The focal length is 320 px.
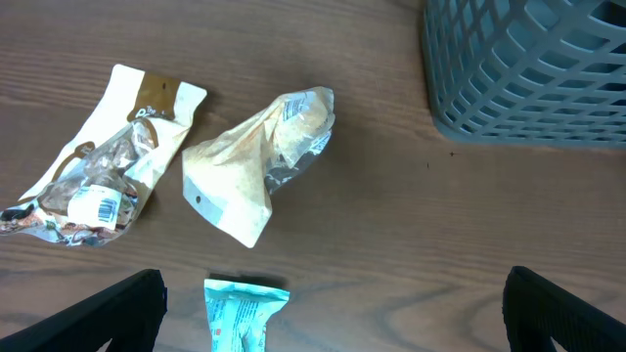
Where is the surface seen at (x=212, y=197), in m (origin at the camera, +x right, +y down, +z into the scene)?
(-0.103, 0.020, 0.319)

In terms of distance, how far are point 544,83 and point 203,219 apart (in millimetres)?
349

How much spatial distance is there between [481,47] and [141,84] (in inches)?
14.62

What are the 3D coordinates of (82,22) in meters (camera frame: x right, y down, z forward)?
(-0.313, -0.207, 0.423)

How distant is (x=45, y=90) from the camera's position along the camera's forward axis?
15.22 inches

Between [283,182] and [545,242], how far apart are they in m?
0.325

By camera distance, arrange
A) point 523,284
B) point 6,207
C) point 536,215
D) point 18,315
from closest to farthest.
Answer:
point 523,284 → point 18,315 → point 6,207 → point 536,215

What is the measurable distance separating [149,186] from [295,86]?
0.709 feet

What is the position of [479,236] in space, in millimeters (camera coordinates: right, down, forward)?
(196, 71, 377)

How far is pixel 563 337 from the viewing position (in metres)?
0.070

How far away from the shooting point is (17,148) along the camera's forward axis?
36.1cm

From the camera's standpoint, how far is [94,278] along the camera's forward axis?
1.067 feet

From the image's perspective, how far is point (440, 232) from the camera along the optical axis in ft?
1.227

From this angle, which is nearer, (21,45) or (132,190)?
(132,190)

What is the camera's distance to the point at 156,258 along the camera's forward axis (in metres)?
0.337

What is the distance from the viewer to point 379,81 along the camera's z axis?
434 mm

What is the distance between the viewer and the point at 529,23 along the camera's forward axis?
0.722ft

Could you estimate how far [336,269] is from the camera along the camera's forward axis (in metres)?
0.350

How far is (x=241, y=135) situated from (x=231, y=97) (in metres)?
0.085

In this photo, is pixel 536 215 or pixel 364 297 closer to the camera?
pixel 364 297

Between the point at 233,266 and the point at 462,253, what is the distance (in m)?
0.261

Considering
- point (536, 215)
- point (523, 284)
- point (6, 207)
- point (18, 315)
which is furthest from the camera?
point (536, 215)

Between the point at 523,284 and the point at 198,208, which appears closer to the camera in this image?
the point at 523,284
